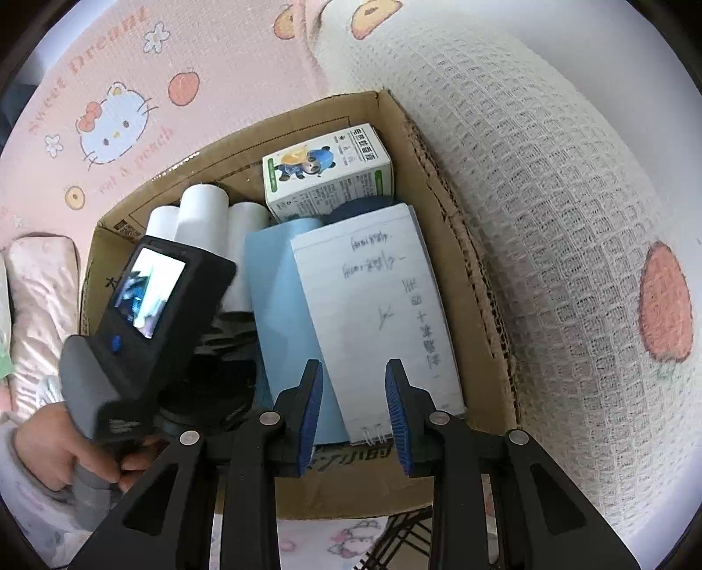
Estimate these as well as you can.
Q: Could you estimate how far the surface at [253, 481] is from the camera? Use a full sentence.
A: The range from the camera to the surface at [253, 481] is 5.1 centimeters.
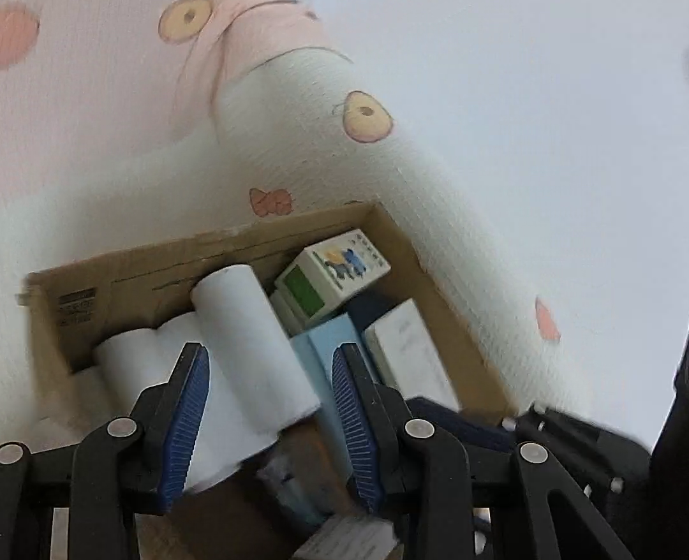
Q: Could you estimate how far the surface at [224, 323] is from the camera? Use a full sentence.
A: The range from the camera to the surface at [224, 323] is 20.7 centimeters.
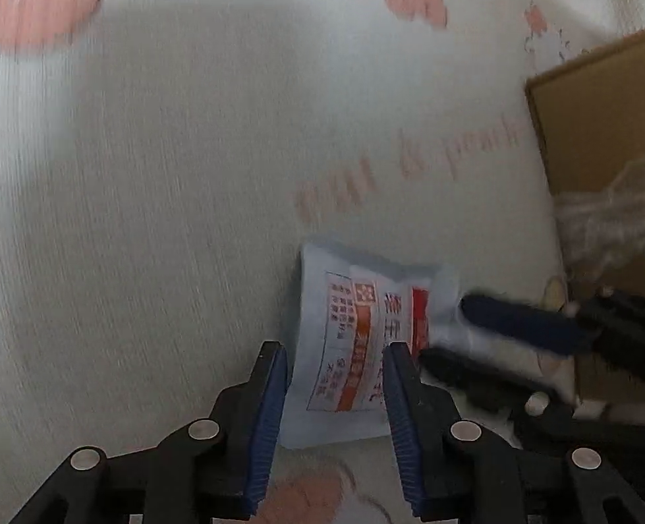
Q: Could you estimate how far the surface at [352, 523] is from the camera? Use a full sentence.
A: The range from the camera to the surface at [352, 523] is 13.8 centimeters.
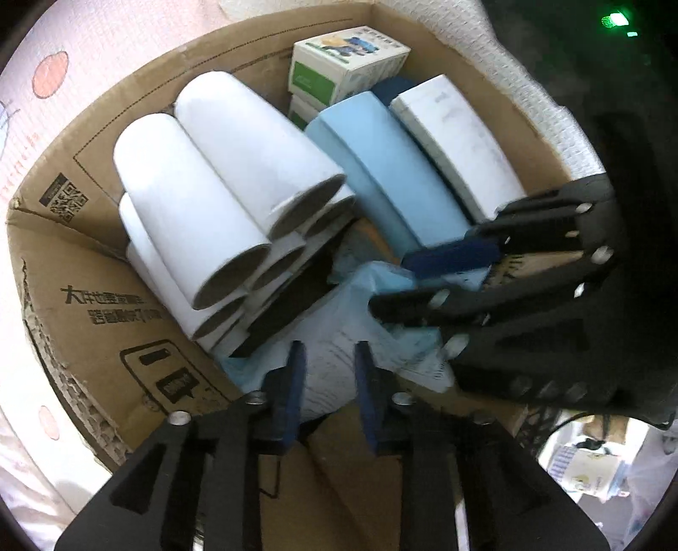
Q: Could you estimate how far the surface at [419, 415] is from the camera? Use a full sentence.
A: The range from the camera to the surface at [419, 415] is 6.6 centimeters.
